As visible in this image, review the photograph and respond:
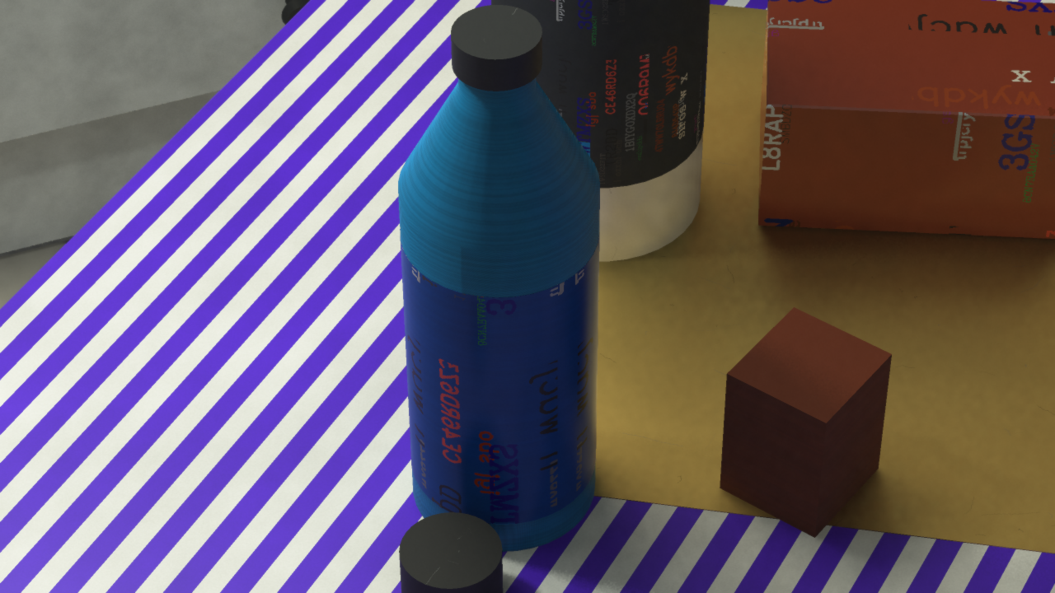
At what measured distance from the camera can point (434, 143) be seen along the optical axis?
35.42 inches

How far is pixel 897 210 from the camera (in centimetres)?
112.0

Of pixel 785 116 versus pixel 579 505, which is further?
pixel 785 116

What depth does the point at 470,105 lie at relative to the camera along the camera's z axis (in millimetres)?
886

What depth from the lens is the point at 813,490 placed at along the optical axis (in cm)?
98.5

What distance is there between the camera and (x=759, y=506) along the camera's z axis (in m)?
1.010

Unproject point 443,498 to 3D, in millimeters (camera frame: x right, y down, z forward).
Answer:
(-31, 75, 987)

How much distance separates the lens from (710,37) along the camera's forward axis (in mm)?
1231

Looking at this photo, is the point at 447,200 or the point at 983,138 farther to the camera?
the point at 983,138

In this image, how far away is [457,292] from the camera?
913mm

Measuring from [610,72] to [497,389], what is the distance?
169mm

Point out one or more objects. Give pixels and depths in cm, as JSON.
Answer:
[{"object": "block", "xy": [804, 421], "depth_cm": 96.6}]

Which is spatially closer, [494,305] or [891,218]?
[494,305]

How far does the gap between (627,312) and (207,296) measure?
17.3cm

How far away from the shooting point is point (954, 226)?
3.687ft

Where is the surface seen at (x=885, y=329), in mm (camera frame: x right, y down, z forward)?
(145, 14, 1084)

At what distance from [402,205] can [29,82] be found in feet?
3.812

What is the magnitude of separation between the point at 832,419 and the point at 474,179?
16.9 cm
